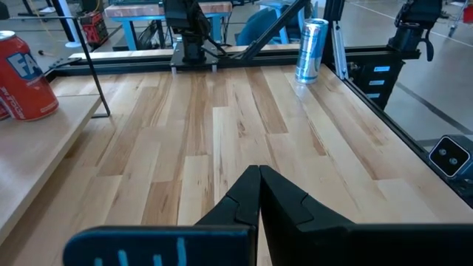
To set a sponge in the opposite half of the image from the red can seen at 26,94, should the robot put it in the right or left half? right
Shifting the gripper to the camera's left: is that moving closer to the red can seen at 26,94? yes
